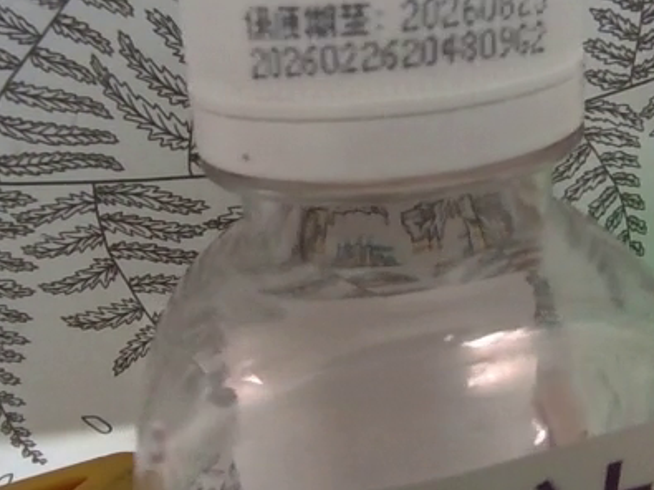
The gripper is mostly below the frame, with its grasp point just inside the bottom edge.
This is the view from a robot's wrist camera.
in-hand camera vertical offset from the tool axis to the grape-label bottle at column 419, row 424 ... Up by 1.1 inches
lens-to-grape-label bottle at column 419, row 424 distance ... 2.5 inches
